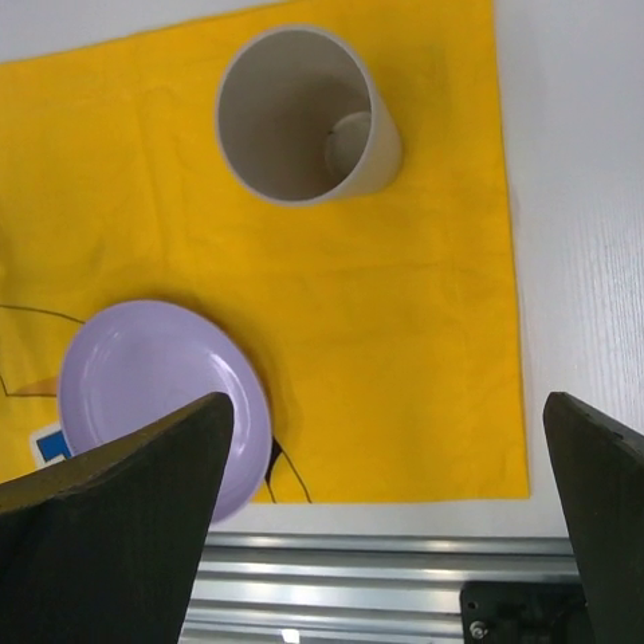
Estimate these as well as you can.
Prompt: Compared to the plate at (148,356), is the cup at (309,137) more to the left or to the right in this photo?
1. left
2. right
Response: 2. right

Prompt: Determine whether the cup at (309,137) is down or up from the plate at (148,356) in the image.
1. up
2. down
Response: 1. up

